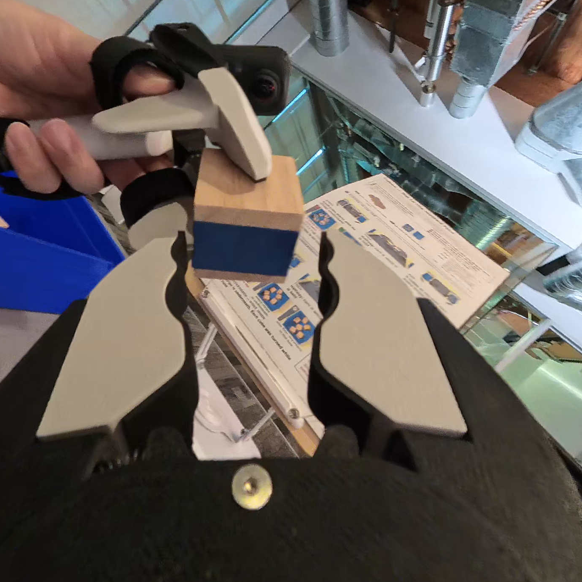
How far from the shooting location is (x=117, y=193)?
10.747 ft

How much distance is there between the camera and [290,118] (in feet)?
14.23

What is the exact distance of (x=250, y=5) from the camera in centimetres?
288.3

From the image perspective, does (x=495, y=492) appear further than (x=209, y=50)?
No

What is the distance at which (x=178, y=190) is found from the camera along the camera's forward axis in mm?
180

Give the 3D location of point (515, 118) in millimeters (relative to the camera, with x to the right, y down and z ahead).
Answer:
(1719, -1363, 2690)

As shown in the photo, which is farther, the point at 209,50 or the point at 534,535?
the point at 209,50

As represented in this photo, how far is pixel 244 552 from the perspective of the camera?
4.8cm

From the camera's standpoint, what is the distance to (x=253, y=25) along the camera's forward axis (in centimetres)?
300.3

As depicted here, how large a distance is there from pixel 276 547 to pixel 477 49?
2835 millimetres

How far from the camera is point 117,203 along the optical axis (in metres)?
3.25

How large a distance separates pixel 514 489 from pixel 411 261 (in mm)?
509

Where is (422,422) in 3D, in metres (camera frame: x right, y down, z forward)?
(0.023, 0.023, 0.069)

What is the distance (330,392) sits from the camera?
0.07m

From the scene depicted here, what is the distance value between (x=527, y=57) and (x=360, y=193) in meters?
3.18

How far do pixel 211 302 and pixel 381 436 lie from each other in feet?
1.35
